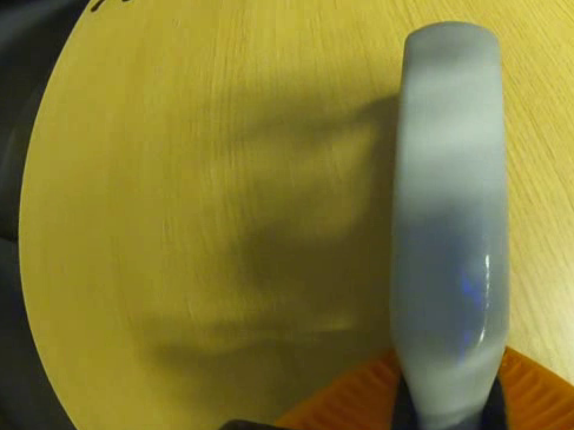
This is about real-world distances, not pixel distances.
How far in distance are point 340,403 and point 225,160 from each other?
14.9 cm

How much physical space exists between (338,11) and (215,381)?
248 millimetres

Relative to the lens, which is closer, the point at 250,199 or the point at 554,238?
the point at 554,238

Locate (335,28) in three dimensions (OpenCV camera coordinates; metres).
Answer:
(0.020, -0.120, 0.194)

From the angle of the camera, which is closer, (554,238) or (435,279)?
(435,279)

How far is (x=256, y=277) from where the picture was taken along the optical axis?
18.5 cm

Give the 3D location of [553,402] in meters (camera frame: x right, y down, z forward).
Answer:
(0.064, 0.062, 0.072)

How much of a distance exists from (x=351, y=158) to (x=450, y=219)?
92 mm

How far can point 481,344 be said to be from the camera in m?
0.079

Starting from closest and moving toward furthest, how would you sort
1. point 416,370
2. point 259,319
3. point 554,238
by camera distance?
1. point 416,370
2. point 554,238
3. point 259,319

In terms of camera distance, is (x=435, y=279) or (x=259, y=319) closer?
(x=435, y=279)

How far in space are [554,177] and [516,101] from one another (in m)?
0.047

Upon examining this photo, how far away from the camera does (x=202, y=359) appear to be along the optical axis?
19.5cm

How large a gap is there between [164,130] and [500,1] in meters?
0.222

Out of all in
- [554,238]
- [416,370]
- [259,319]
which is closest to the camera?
[416,370]

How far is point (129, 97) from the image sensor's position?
25.3 cm

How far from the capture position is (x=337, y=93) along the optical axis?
0.598 ft

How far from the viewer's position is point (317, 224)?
17.4cm

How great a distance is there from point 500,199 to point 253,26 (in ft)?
0.684

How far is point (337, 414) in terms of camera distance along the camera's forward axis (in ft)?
0.300

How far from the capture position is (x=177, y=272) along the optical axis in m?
0.208

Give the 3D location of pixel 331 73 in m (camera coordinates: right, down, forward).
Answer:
(0.020, -0.084, 0.187)

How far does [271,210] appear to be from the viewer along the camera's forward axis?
18.6cm
